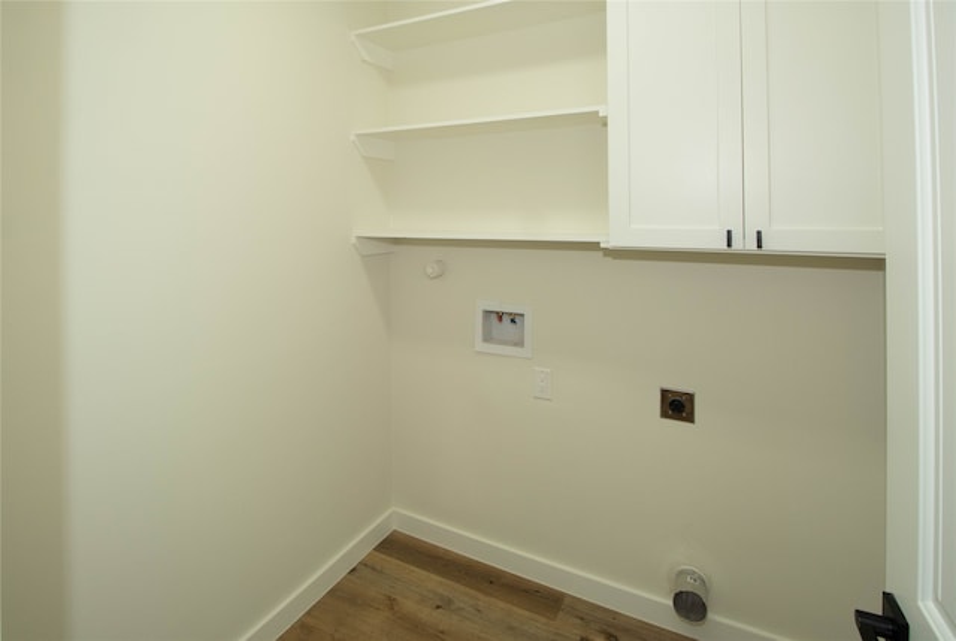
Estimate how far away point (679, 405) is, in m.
1.784
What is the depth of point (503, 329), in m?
2.109
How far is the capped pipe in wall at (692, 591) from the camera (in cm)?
173.5
